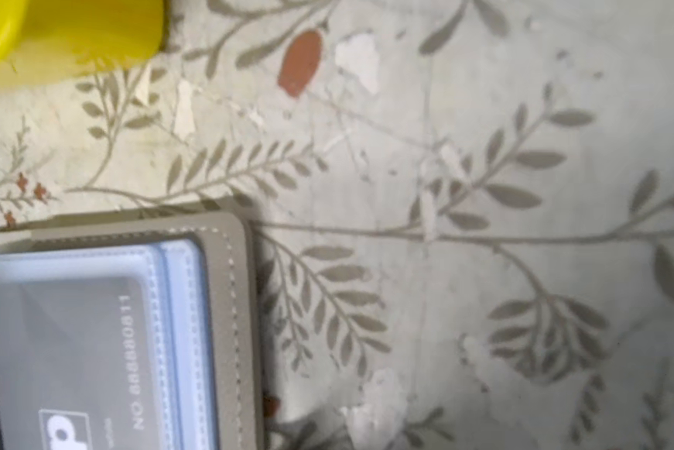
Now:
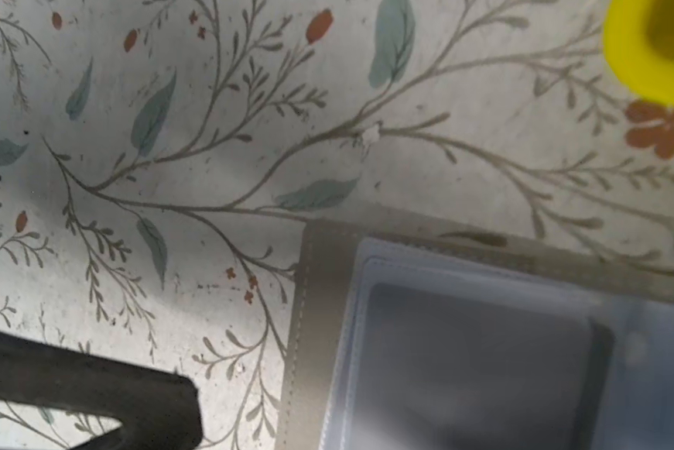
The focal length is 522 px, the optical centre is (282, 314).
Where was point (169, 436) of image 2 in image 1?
moved
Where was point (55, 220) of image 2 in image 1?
out of view
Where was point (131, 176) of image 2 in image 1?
out of view
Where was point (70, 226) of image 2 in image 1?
out of view
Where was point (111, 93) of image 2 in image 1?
out of view
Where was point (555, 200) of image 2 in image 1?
out of view
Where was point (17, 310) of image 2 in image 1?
out of view
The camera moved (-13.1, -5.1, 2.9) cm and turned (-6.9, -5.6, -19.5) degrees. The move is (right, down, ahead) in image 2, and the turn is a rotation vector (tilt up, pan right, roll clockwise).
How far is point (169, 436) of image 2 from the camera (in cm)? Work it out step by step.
Same point in image 1: it moved, so can't triangulate
Depth by eye ≈ 10.1 cm
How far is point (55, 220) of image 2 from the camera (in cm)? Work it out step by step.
Same point in image 1: out of view, so can't triangulate
Depth by eye ≈ 23.2 cm
